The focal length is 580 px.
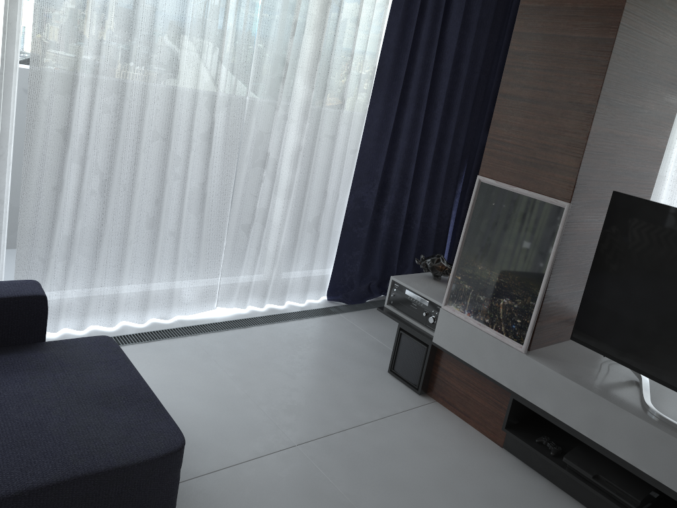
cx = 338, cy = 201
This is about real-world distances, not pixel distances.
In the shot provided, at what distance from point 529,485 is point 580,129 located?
5.06 ft

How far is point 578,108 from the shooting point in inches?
97.8

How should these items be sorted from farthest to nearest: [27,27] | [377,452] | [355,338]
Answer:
[355,338] > [27,27] > [377,452]

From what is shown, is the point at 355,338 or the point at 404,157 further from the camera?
the point at 404,157

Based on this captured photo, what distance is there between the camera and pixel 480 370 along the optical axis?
2.79 meters

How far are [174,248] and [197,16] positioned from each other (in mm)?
1257

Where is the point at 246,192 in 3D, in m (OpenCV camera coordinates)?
(-0.55, -0.05, 3.50)

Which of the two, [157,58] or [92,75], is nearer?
[92,75]

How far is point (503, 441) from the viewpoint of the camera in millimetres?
2753

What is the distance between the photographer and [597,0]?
2.43 m

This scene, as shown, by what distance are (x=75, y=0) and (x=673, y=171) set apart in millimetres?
3443

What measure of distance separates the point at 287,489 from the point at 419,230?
2.67 m

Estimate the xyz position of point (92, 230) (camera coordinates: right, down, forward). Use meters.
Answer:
(-1.25, 0.15, 2.97)

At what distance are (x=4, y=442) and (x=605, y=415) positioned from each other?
7.03ft

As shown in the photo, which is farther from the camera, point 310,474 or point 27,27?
point 27,27

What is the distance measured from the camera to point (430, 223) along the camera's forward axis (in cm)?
456

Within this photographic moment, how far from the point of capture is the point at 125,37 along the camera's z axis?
278cm

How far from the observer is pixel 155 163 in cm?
308

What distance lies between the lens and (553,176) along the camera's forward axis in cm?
257

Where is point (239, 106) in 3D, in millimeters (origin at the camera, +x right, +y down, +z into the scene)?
(-557, -539, 3293)

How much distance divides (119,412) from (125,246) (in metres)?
1.24

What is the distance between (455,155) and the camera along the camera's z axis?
456cm

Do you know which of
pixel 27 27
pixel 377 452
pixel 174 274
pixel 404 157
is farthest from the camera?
pixel 404 157
